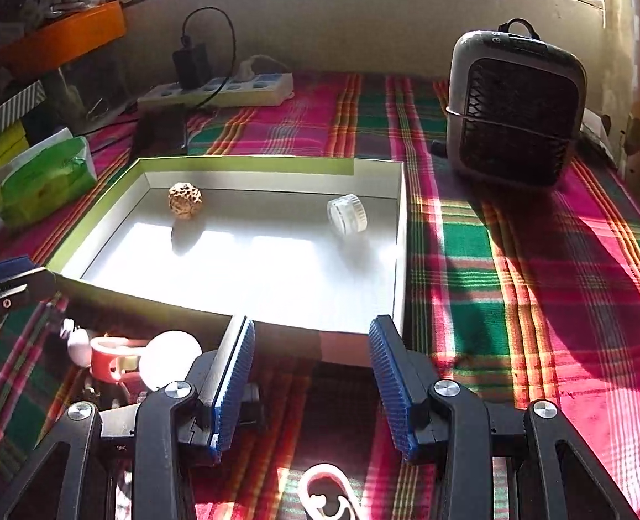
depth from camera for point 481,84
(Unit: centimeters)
21.6 centimeters

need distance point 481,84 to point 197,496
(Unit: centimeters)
32.2 centimeters

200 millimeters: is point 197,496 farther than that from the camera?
No

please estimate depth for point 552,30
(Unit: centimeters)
35.9 centimeters

